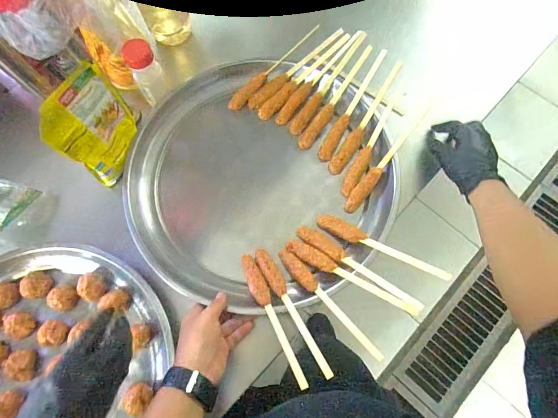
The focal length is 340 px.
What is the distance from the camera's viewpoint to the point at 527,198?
5.081 ft

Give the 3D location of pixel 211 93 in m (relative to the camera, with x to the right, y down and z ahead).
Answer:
(-0.124, -0.210, 0.620)

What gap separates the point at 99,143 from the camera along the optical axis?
0.534m

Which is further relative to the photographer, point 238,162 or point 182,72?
point 182,72

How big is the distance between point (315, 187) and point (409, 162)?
195 millimetres

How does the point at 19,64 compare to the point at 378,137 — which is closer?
the point at 19,64

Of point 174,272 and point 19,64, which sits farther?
point 174,272

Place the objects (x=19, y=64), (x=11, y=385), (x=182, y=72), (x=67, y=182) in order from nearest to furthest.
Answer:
(x=19, y=64)
(x=11, y=385)
(x=67, y=182)
(x=182, y=72)

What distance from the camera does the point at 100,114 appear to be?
0.526m

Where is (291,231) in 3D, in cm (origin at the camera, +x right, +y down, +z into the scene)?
(2.1, 3.6, 56.3)

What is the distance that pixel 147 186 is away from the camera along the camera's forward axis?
56.5cm

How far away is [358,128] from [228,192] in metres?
0.250

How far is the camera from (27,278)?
0.522m

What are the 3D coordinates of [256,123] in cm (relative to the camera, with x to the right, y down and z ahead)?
(-4.1, -15.4, 61.6)

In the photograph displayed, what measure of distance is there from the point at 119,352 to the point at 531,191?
5.740ft

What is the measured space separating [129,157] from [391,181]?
0.435m

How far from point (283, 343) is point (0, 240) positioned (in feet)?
1.529

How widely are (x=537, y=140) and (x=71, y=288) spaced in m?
2.086

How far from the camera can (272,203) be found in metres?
0.585

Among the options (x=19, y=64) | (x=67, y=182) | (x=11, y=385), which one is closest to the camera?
(x=19, y=64)

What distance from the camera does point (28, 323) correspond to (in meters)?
0.515

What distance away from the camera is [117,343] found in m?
0.403

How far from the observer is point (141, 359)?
50.5cm
